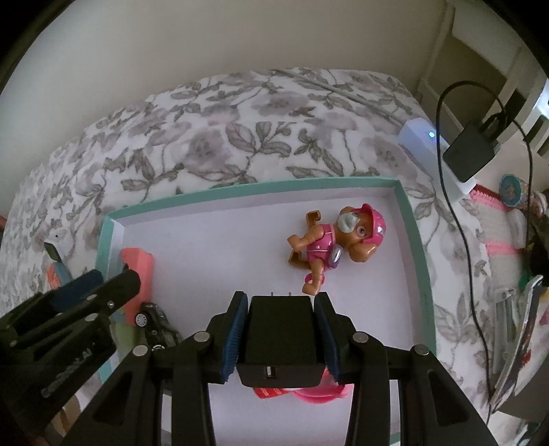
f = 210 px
[request] Which one is closer up, the surface at (347, 297) or the black charger?
[reply] The black charger.
[request] Depth reading at the surface at (163, 224)?
[reply] 18.8cm.
